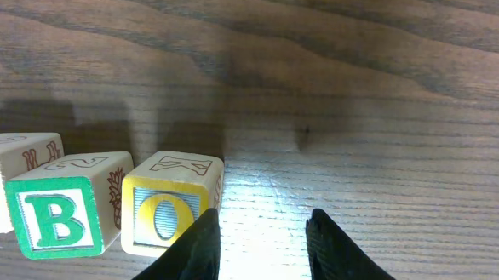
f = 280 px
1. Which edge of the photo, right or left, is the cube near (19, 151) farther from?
right
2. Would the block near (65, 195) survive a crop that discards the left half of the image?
no
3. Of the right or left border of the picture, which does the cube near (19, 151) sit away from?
right
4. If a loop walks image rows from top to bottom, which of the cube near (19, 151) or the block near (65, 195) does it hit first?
the cube
